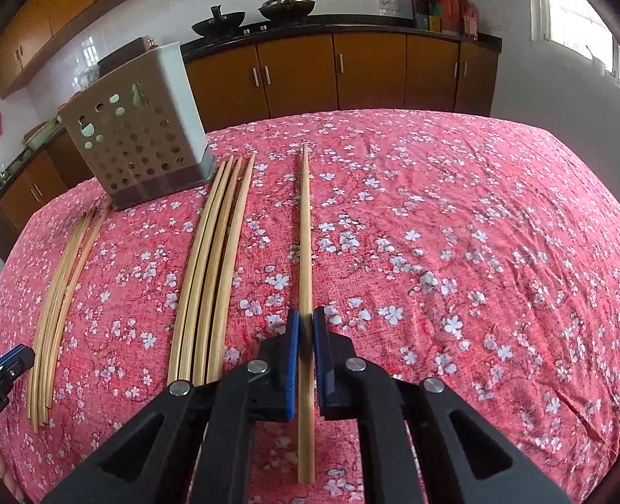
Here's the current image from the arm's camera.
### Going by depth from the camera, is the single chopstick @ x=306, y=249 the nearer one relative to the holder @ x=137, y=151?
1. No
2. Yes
2. Yes

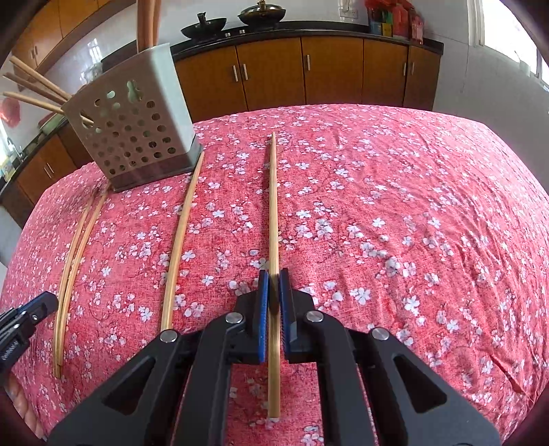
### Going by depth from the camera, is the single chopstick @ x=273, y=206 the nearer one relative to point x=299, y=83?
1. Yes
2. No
1. Yes

